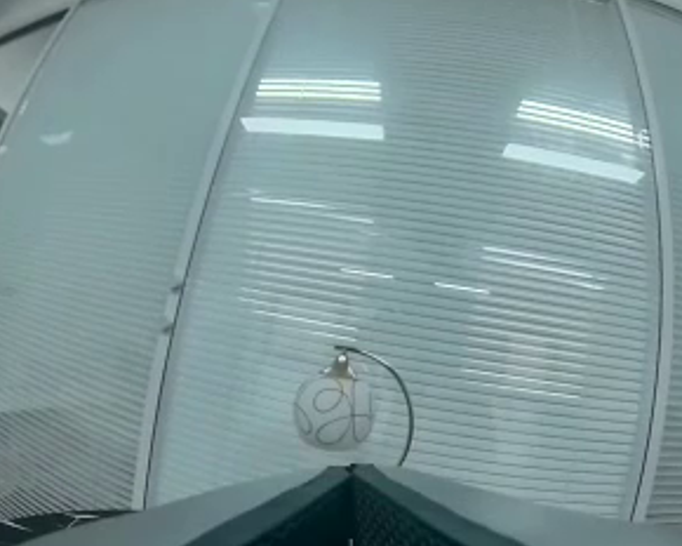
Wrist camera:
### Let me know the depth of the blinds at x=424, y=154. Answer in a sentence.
The blinds at x=424, y=154 lies at roughly 800mm from the camera.

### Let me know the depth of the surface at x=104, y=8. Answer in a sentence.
The surface at x=104, y=8 lies at roughly 1201mm from the camera.

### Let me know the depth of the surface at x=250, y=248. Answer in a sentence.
The surface at x=250, y=248 lies at roughly 808mm from the camera.

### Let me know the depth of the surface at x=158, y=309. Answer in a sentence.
The surface at x=158, y=309 lies at roughly 799mm from the camera.

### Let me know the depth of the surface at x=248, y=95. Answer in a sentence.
The surface at x=248, y=95 lies at roughly 917mm from the camera.

